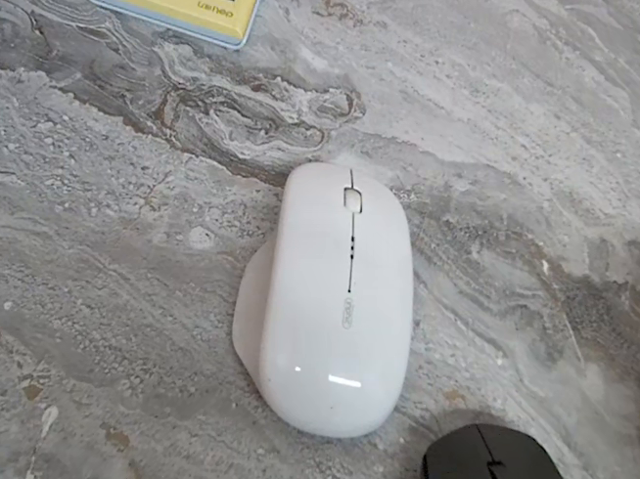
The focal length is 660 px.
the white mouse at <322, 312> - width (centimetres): 7
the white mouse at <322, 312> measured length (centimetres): 10
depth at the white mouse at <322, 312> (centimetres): 24
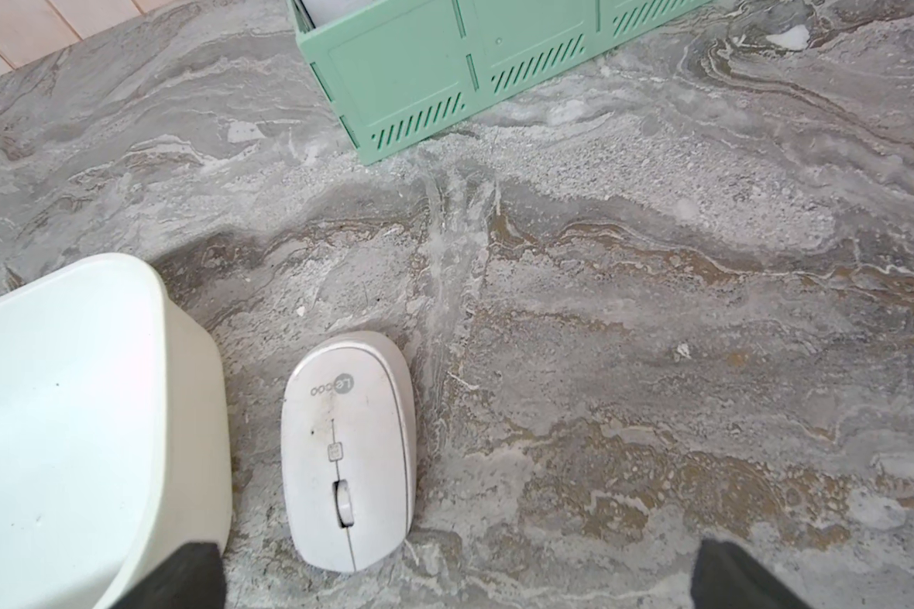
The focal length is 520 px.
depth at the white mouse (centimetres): 23
